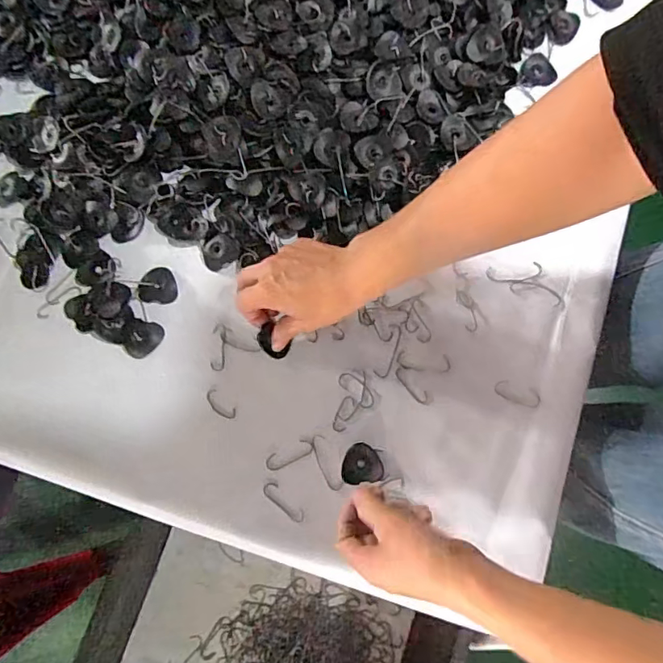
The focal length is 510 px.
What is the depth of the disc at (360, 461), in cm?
45.0
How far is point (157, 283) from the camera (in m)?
0.472
